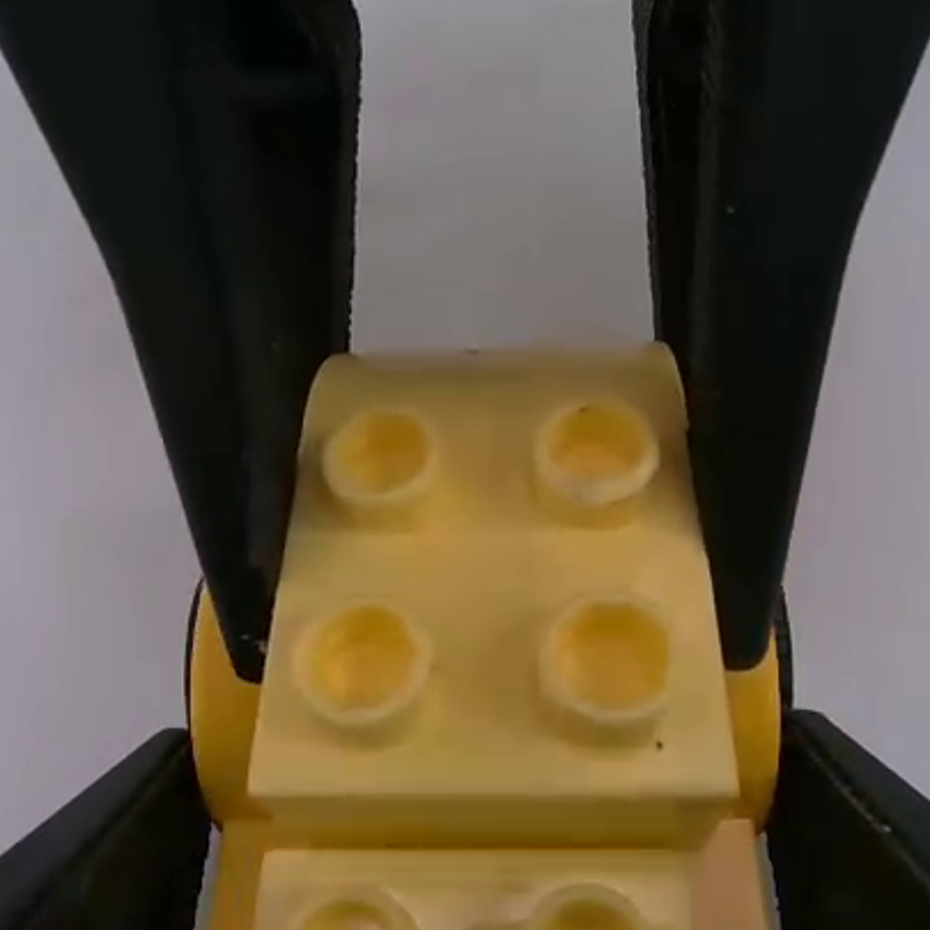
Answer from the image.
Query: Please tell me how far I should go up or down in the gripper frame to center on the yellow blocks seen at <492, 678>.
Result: Around 1.1 inches up, I think.
